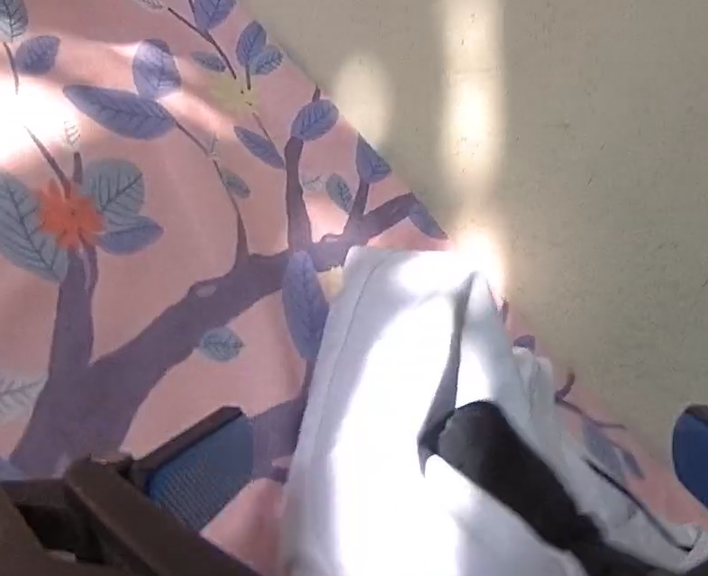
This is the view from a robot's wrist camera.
pixel [513, 307] camera distance: 38.8 centimetres
more distant: pixel [381, 33] or pixel [631, 407]: pixel [631, 407]
farther target (pixel [162, 390], pixel [196, 83]): pixel [196, 83]
front-most of pixel [638, 444], pixel [146, 379]: pixel [146, 379]
